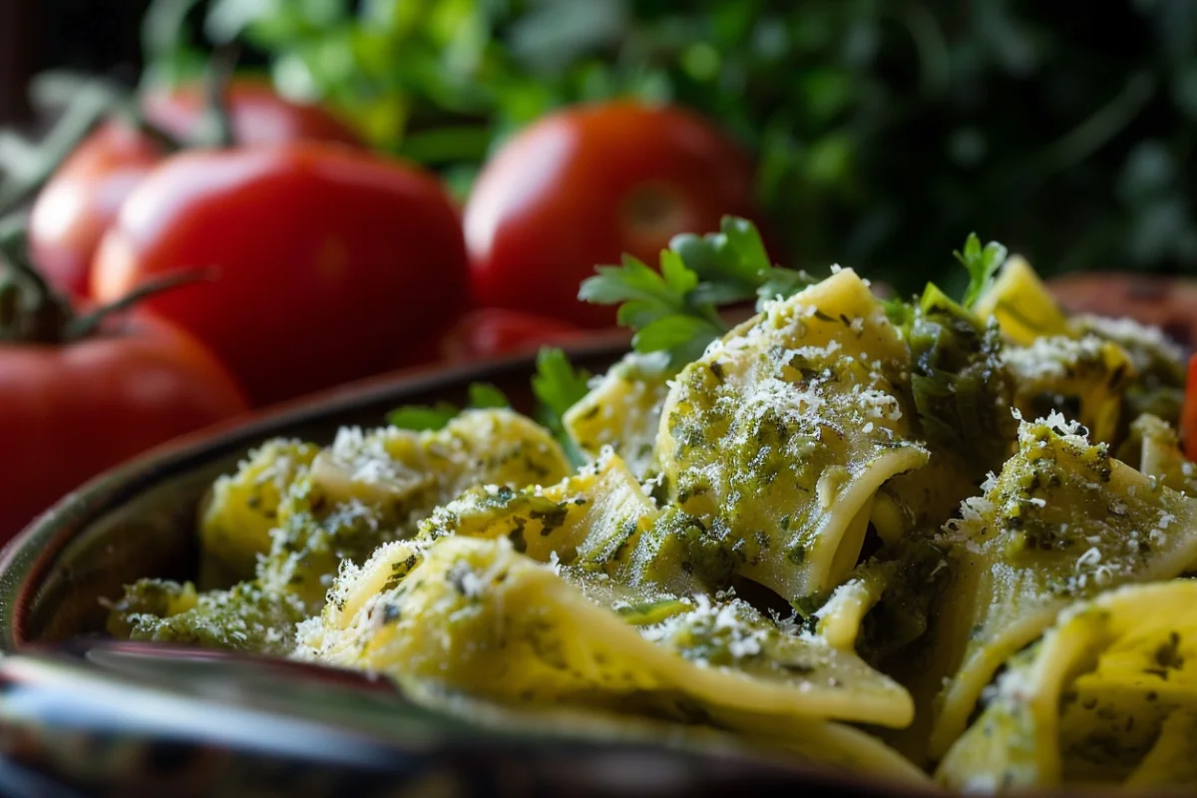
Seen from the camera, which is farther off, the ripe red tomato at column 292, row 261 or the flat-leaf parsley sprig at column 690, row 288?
The ripe red tomato is the farther one.
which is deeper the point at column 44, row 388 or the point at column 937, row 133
The point at column 937, row 133 is the farther one.
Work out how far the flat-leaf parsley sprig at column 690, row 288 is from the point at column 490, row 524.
It's about 5.6 cm.
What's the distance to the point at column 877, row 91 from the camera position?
Around 55.1 cm.
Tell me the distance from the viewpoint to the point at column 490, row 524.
Roughly 25.6 cm.
